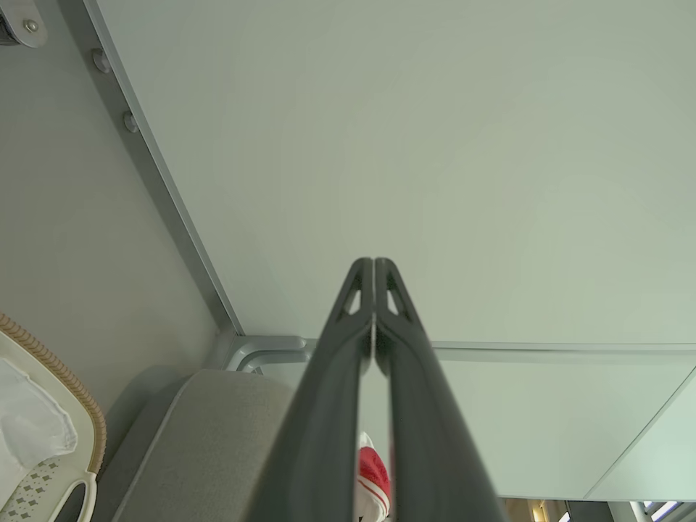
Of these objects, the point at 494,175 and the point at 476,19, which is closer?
the point at 476,19

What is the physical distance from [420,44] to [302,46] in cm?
16.4

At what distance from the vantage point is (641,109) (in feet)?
1.512

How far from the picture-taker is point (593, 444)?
1013 mm

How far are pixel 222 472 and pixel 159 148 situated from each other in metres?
0.539

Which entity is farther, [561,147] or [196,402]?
[196,402]

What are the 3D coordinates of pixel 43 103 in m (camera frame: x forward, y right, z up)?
(0.488, -0.431, 0.223)

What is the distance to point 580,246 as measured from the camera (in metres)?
0.617

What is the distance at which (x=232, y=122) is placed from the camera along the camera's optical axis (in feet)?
1.865

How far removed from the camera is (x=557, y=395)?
89.4 cm

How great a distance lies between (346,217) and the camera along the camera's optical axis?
25.84 inches

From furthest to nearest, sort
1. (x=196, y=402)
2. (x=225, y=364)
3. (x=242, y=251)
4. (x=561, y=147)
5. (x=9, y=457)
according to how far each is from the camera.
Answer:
(x=225, y=364) → (x=242, y=251) → (x=196, y=402) → (x=561, y=147) → (x=9, y=457)

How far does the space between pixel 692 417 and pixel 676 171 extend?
2.486 feet

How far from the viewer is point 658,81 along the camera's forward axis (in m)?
0.436

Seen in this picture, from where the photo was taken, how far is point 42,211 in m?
0.493

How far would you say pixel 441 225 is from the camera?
0.639 m

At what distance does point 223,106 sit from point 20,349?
1.350ft

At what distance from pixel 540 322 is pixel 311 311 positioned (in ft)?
1.677

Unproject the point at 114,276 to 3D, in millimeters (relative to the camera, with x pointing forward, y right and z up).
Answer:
(618, -402, -27)

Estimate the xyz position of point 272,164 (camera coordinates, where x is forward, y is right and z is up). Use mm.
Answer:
(608, -128, 168)

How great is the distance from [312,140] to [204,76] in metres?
0.185

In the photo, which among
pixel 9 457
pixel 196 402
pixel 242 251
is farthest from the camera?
pixel 242 251

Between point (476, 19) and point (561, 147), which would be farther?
point (561, 147)
